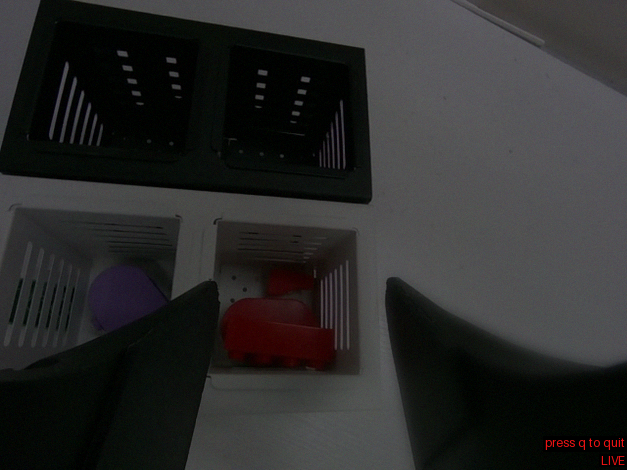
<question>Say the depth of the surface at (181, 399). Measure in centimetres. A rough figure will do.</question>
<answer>Approximately 11 cm.</answer>
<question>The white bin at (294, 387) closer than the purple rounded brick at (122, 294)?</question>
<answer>Yes.</answer>
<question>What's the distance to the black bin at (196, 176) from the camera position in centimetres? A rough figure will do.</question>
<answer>Approximately 20 cm.</answer>
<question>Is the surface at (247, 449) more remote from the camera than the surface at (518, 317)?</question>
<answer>No.</answer>
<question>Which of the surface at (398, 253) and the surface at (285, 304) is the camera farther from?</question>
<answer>The surface at (398, 253).</answer>
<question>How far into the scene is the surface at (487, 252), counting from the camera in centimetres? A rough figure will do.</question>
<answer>Approximately 38 cm.</answer>
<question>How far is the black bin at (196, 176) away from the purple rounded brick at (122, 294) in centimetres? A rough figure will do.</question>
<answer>Approximately 10 cm.</answer>
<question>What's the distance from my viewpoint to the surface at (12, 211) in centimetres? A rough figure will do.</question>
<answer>Approximately 18 cm.</answer>
